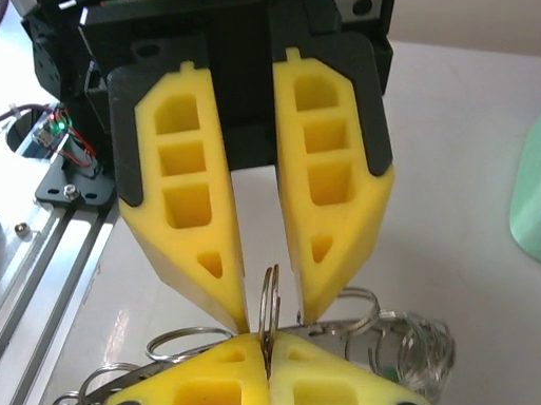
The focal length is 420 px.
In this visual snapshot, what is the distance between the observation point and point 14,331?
294mm

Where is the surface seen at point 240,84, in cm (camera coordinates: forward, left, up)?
(13.5, 1.0, 3.8)

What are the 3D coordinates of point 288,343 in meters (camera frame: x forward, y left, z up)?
(0.085, -0.004, -0.029)

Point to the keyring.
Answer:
[270, 297]

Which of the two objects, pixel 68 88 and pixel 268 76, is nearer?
pixel 268 76

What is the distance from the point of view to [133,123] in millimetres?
103

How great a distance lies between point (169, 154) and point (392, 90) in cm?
46.3

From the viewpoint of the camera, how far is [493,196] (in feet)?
1.34

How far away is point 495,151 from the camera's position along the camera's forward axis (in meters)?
0.45

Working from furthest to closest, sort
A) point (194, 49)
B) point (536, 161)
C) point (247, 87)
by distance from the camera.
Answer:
point (536, 161) → point (247, 87) → point (194, 49)

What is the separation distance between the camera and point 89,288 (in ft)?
1.05

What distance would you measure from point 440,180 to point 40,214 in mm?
378

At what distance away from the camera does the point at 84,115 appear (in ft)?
1.20

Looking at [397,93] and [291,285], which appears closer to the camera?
[291,285]

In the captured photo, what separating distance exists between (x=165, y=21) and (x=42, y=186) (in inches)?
12.30

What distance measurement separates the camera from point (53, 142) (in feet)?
1.27

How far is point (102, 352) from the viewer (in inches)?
11.34
